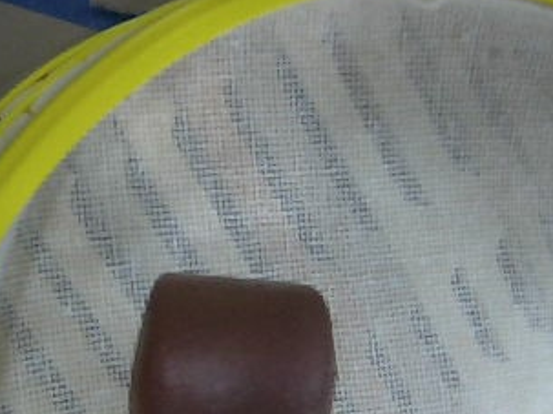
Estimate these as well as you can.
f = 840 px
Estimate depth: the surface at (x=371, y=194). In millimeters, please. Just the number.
209
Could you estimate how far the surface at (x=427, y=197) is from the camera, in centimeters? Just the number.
21.4
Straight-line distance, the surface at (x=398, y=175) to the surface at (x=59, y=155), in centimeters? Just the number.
9.4
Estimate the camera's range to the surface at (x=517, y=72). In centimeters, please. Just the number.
20.9
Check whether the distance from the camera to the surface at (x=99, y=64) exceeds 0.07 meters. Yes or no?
Yes.
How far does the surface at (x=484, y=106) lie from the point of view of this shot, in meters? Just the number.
0.213
